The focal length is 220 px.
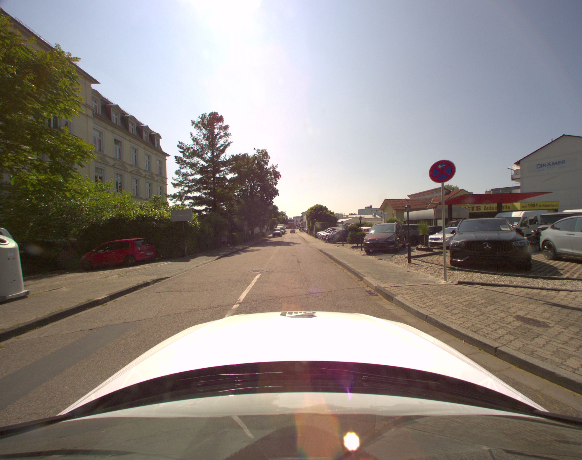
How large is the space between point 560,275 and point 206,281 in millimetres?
9843

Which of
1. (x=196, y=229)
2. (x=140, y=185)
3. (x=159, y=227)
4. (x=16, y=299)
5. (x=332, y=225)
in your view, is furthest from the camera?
(x=332, y=225)

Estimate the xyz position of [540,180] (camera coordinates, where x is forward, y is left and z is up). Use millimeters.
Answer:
(38149, -43062, 8374)

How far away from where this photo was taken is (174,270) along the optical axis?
8978 millimetres

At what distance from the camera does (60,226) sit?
13945 millimetres

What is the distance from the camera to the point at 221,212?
74.4ft

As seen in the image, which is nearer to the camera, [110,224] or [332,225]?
[110,224]

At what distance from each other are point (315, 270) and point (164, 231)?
10450 millimetres

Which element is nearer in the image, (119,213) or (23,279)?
(23,279)

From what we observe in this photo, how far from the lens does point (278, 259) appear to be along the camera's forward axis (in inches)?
455

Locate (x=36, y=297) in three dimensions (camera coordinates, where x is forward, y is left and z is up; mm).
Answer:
(4999, 5946, -1566)

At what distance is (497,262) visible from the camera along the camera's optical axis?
6.50 metres

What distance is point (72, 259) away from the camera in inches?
649

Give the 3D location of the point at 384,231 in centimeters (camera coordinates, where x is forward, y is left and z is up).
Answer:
(1228, -504, -16)

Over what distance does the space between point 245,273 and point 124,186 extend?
2449 centimetres

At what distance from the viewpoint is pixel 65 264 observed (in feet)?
44.4

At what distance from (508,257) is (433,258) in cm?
326

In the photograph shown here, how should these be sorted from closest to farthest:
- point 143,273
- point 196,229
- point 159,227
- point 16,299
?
point 16,299
point 143,273
point 159,227
point 196,229

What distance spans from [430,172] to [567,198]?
5081 cm

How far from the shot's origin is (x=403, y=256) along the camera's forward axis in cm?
1002

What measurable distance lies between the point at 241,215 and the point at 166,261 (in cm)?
1874

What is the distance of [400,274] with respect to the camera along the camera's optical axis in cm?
686

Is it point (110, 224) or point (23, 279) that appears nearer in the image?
point (23, 279)
